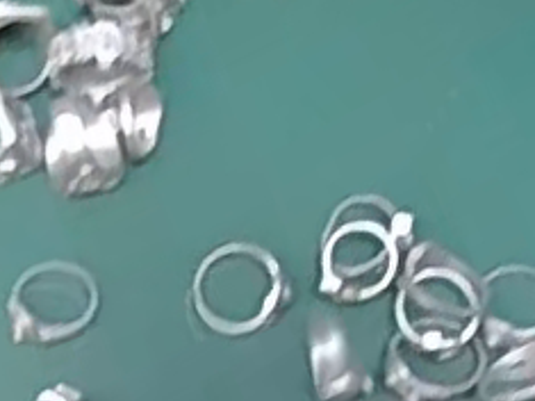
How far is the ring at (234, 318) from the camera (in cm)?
37.1
